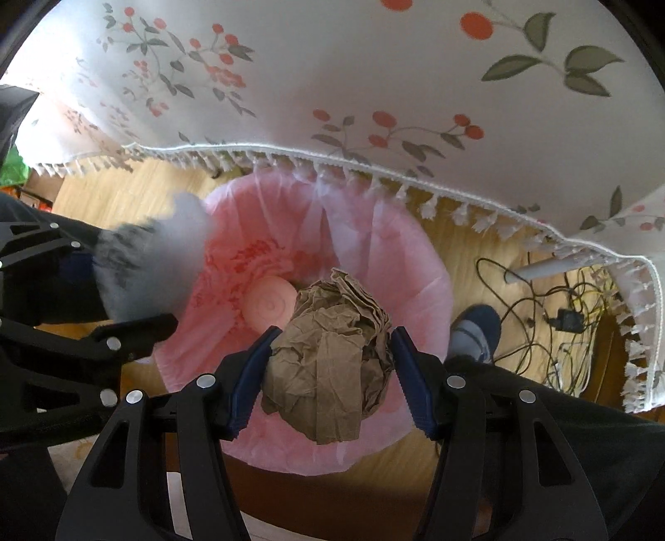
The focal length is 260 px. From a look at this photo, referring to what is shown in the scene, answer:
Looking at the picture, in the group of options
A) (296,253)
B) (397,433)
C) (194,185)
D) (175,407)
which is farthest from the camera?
(194,185)

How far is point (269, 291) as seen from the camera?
421mm

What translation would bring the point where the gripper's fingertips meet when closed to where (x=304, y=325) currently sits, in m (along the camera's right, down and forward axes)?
(-0.012, -0.015, -0.029)

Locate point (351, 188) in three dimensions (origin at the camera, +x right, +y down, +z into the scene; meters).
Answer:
(0.019, -0.076, 0.223)

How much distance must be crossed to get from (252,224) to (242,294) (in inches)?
5.69

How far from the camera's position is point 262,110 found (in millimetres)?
130

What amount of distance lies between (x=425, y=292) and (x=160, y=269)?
19.6cm

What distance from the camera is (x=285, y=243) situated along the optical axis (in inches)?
13.81

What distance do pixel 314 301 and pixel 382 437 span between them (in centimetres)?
16.2

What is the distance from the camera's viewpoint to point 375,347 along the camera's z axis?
0.10 m

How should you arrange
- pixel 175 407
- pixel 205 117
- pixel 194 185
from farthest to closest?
pixel 194 185, pixel 205 117, pixel 175 407

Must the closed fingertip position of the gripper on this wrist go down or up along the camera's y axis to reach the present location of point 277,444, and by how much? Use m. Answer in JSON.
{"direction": "down", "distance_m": 0.138}

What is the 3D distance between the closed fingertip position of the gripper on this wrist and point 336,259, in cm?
26.6

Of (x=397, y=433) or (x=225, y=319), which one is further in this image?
(x=225, y=319)

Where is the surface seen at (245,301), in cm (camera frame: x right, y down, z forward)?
(-13.9, 4.8, 40.1)

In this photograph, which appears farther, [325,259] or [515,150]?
[325,259]

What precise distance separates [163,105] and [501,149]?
230 mm

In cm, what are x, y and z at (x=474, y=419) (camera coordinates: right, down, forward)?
(4.0, 4.1, 5.4)

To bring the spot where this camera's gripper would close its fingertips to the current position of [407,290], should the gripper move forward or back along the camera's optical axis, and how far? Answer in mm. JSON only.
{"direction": "forward", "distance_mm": 106}

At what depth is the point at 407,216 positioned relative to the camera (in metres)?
0.22

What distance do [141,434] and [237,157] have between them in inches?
8.89

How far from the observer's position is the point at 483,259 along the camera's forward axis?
471 millimetres

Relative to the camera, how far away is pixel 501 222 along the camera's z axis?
0.15 meters

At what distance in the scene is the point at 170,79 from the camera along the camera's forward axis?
0.11 m

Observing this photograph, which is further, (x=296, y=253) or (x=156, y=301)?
(x=296, y=253)

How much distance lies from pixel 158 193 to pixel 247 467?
702 mm

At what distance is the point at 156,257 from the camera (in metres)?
0.10
